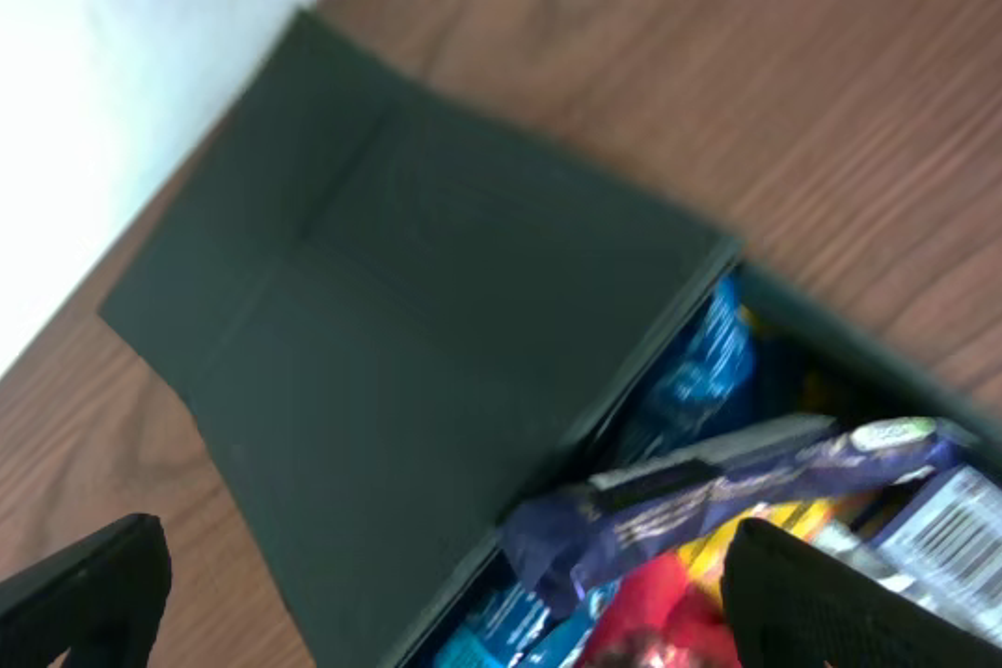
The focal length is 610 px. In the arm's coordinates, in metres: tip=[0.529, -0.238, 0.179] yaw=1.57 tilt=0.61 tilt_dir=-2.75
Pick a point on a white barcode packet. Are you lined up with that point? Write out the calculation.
White barcode packet: pixel (960, 544)
Where the gripper would land if lowered straight down: (519, 469)
Error right in the image ≈ 0.128 m
Error up in the image ≈ -0.019 m
Image right, in the arm's axes = (cos(yaw), sin(yaw)) = (cos(1.57), sin(1.57)) = (0.001, 1.000)
Image up, in the arm's axes = (-sin(yaw), cos(yaw)) = (-1.000, 0.001)
Move = error right * image right + error up * image up = 0.128 * (0.001, 1.000) + (-0.019) * (-1.000, 0.001) = (0.019, 0.128) m
Goal = tip + move = (0.529, -0.238) + (0.019, 0.128) = (0.548, -0.110) m
Length of the move = sqrt(0.019^2 + 0.128^2) = 0.129 m
Lined up (within 0.02 m)? 0.129 >= 0.02, so no
